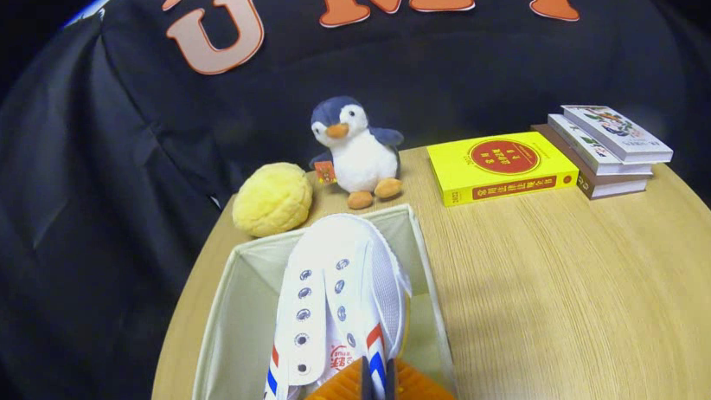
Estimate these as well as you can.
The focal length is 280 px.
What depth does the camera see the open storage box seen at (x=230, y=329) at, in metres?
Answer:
0.217
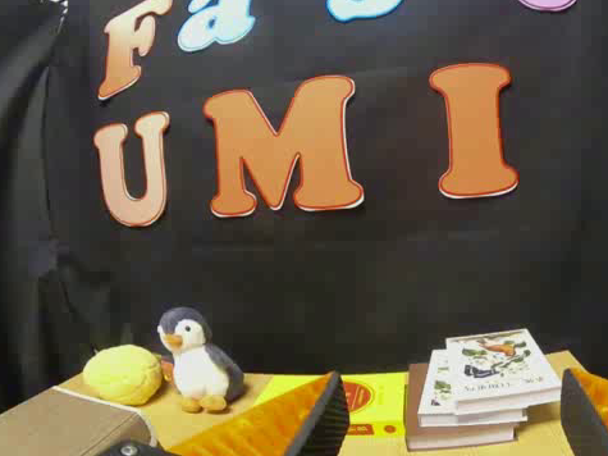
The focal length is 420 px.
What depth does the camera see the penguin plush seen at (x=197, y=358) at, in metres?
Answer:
0.722
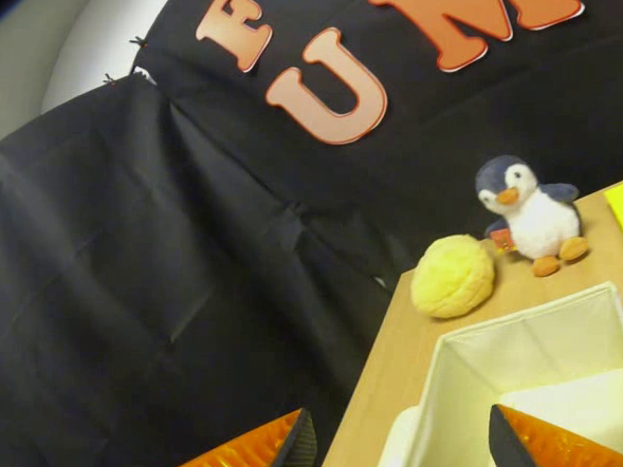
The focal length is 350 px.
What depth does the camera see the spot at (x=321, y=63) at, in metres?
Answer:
0.761
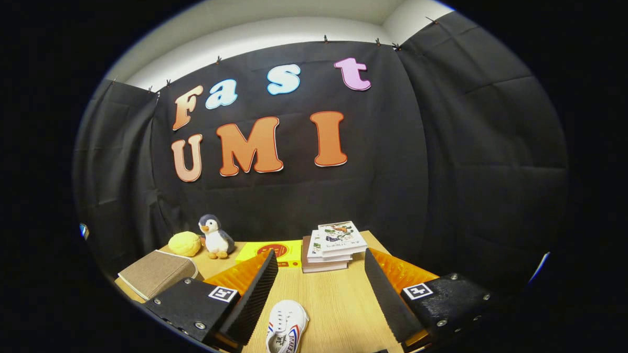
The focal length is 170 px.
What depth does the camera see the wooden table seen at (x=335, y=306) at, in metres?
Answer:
0.307
